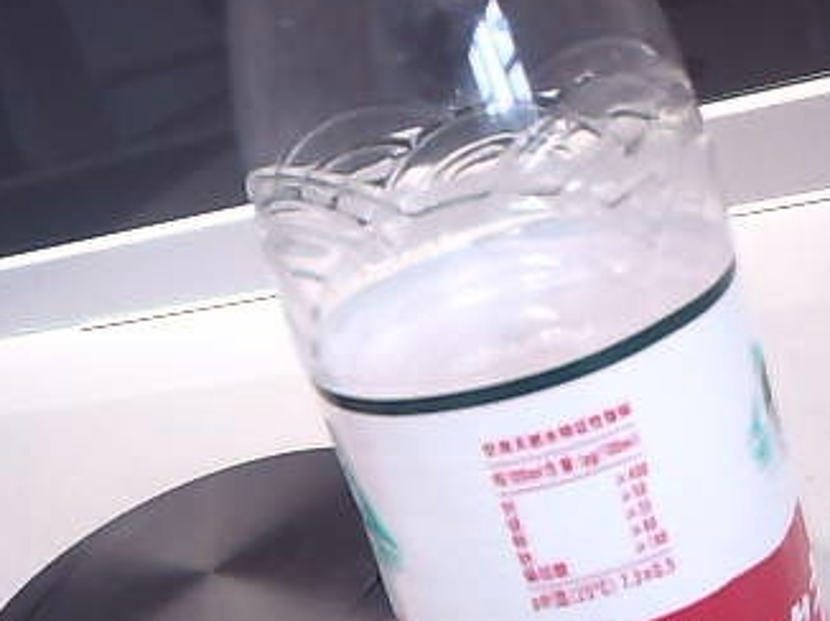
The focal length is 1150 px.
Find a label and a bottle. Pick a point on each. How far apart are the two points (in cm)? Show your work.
Label: at (591, 545), depth: about 14.8 cm
Bottle: at (490, 209), depth: about 14.2 cm
Gap across the image: about 4.5 cm
Depth gap = 14.8 - 14.2 = 0.6 cm
Distance = sqrt(gap across the image^2 + depth gap^2) = sqrt(4.5^2 + 0.6^2) = 4.5 cm
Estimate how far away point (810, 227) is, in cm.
52.9
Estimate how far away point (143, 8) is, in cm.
67.8
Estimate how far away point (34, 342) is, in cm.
77.2
